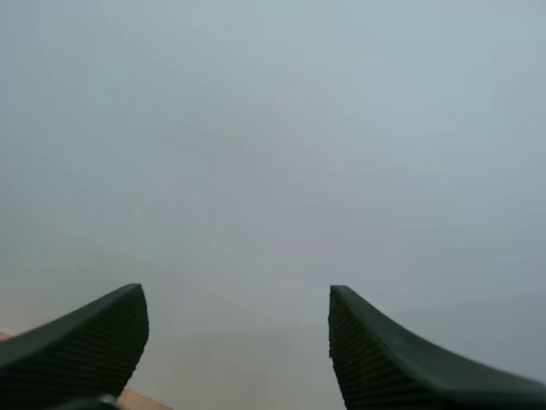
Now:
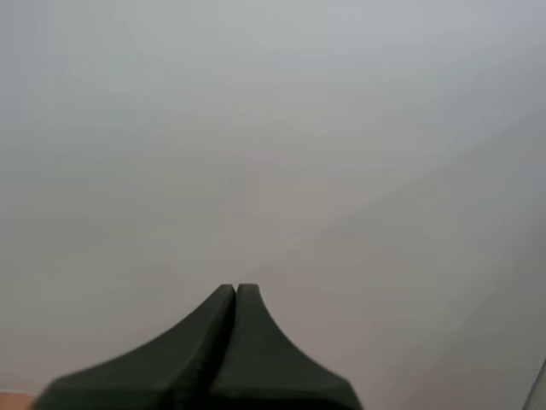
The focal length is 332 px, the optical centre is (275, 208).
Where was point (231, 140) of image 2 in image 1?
[296, 205]
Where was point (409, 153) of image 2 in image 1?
[479, 269]
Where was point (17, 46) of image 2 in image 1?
[112, 66]
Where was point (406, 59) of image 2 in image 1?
[512, 179]
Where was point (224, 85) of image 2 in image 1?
[304, 153]
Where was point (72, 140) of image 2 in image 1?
[142, 162]
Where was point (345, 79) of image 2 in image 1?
[435, 181]
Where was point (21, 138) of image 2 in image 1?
[97, 147]
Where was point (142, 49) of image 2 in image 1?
[230, 98]
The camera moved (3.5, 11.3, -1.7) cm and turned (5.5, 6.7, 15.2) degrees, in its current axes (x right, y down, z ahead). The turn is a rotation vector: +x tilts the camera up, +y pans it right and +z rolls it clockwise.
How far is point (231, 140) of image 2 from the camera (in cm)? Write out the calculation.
Same point in image 1: (296, 205)
Lens distortion: small
Corrected for the turn = (296, 205) rotated by (-5.5, -6.7, -15.2) degrees = (260, 236)
Disparity in y = 236 − 140 = 96 px
Pixels from centre = 236 − 208 = 28 px
Depth = (focal length × move down − pixels from centre × move ahead) / disparity = (332 × 11.3 − 28 × (-1.7)) / 96 = (3751.6 − (-47.6)) / 96 = 3799.2 / 96 = 39.6 cm
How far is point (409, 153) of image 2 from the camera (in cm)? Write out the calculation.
Same point in image 1: (479, 269)
Lens distortion: small
Corrected for the turn = (479, 269) rotated by (-5.5, -6.7, -15.2) degrees = (444, 249)
Disparity in y = 249 − 153 = 96 px
Pixels from centre = 249 − 208 = 41 px
Depth = (focal length × move down − pixels from centre × move ahead) / disparity = (332 × 11.3 − 41 × (-1.7)) / 96 = (3751.6 − (-69.7)) / 96 = 3821.3 / 96 = 39.8 cm
